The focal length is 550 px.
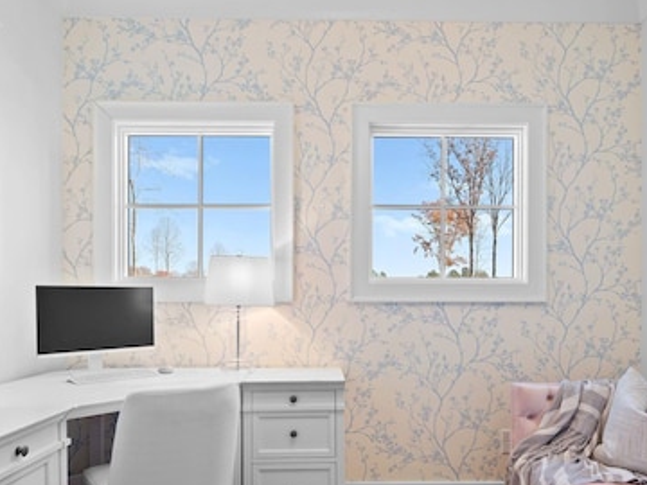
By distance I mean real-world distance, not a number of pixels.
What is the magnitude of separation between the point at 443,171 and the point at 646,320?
137 cm

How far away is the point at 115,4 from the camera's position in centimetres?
309

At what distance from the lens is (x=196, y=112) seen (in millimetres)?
3062

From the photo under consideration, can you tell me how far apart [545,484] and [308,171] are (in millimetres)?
1909

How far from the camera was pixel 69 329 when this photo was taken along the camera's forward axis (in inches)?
97.4

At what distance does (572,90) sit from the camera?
120 inches

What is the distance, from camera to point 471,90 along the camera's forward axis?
10.1 ft

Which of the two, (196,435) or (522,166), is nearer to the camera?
(196,435)

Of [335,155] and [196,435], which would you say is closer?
[196,435]

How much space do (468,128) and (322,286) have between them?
1197mm

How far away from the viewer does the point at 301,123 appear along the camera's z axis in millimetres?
3050

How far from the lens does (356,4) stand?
3.08m

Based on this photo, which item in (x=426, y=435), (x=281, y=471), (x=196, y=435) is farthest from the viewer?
(x=426, y=435)

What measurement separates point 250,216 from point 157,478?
162cm

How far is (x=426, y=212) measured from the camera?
3.14 metres

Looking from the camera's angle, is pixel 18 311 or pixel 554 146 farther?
pixel 554 146

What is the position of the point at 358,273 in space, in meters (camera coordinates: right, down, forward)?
(0.19, 0.18, 2.99)

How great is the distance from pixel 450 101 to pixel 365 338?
1.38 metres

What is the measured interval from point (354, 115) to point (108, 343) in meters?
1.72

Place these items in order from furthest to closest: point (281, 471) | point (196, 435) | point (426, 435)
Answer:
point (426, 435)
point (281, 471)
point (196, 435)

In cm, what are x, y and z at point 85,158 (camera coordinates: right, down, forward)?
(-128, -44, 305)

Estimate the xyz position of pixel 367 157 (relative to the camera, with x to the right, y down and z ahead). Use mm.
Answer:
(243, -456, 3043)

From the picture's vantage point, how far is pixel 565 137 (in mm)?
3036
